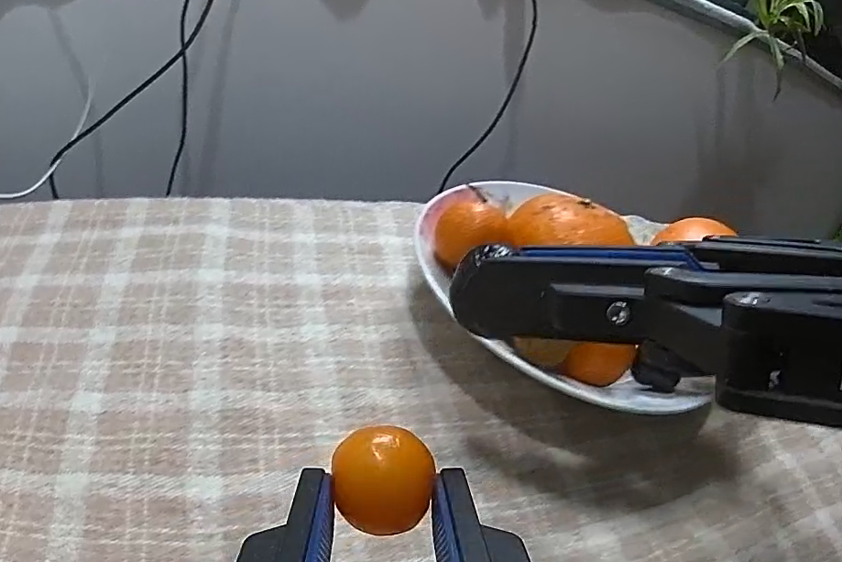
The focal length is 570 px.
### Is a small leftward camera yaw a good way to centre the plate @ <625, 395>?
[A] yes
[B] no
B

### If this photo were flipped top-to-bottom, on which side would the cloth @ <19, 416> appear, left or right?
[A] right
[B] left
B

